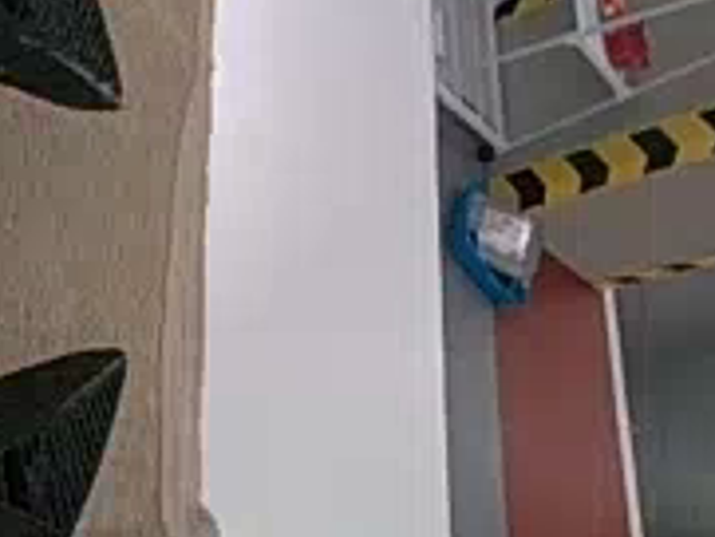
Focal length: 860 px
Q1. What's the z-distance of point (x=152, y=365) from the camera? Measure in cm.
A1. 28.1 cm

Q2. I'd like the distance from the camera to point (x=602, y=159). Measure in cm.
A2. 226.6 cm

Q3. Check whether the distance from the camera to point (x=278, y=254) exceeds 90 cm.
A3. nope

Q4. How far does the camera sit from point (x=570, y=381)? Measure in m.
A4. 2.652 m

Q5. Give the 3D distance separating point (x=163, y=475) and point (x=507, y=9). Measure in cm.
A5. 257.1 cm

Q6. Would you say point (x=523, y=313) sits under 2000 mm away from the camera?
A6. nope

